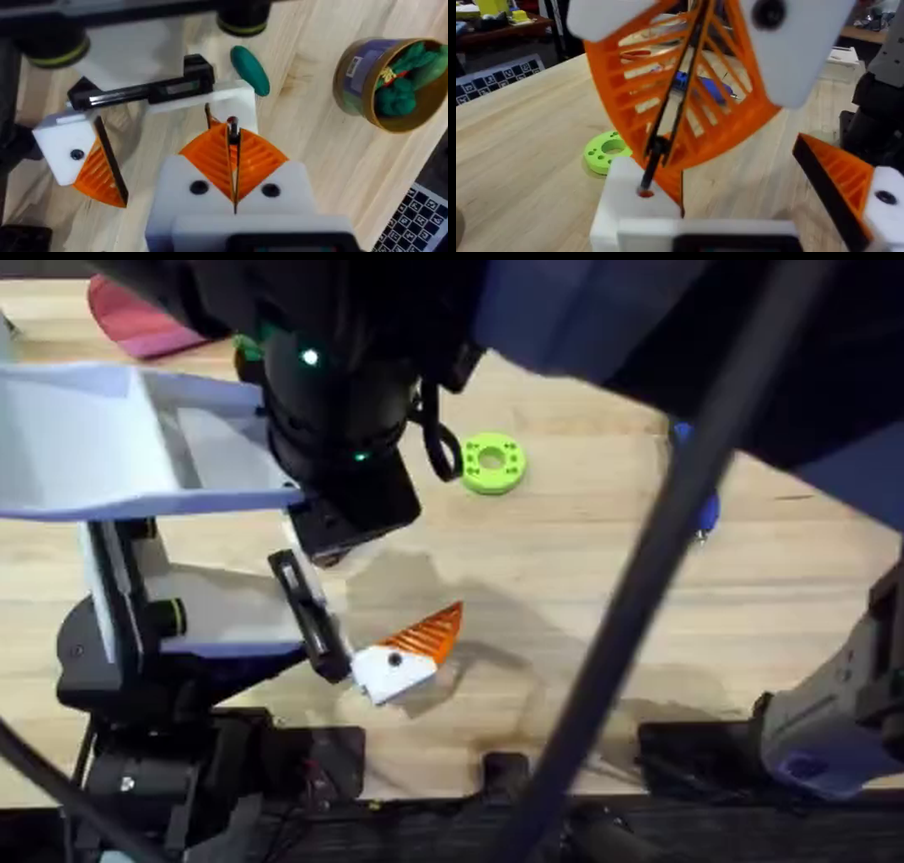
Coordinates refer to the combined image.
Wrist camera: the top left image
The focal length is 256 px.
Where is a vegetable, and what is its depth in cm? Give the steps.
Pixel: (250, 70)
Edge pixels: (233, 47), (268, 94)
Size in pixels = sqrt((268 - 233)^2 + (94 - 47)^2) = 59 px
Real size: about 8.8 cm
Distance from the camera = focal length * real size / size in pixels = 256 * 8.8 / 59 = 38.2 cm
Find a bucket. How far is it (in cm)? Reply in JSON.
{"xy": [357, 77], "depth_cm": 38.4}
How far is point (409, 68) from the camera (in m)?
0.36
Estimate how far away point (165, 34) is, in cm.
11.5
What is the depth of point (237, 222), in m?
0.10
